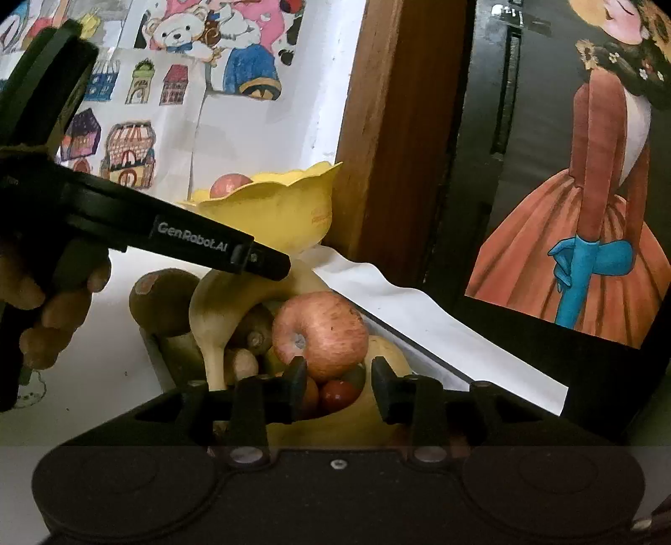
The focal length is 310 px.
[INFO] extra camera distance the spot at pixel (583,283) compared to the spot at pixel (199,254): 450 millimetres.
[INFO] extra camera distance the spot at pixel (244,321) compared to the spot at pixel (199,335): 42 millimetres.
